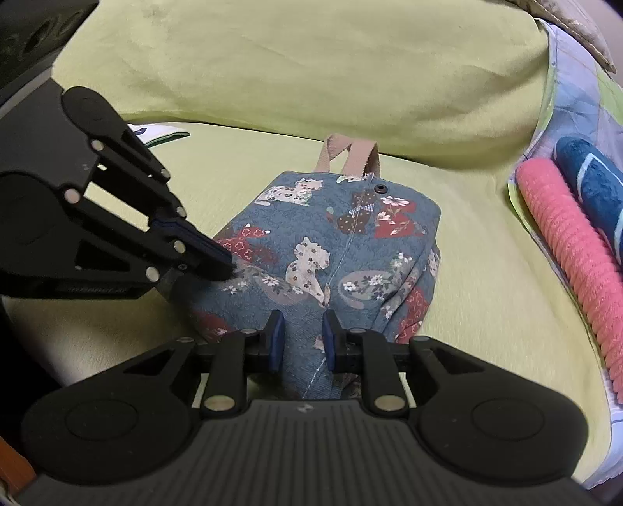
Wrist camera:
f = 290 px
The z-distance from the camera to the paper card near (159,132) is 50cm.
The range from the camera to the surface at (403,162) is 49cm.
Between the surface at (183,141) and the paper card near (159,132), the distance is 7cm.
